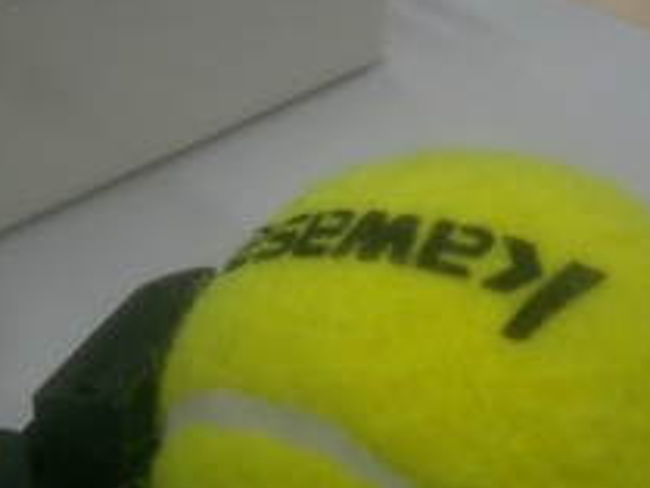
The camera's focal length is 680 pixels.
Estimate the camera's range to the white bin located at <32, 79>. 256 mm.
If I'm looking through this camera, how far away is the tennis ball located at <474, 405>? 43 mm.
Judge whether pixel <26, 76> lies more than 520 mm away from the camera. No.
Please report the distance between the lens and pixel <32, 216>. 290 mm.
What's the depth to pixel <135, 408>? 71 mm.
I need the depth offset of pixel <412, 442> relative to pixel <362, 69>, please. -322 mm.
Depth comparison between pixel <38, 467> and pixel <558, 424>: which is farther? Pixel <38, 467>.
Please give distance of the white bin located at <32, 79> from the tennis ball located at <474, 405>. 252 mm.
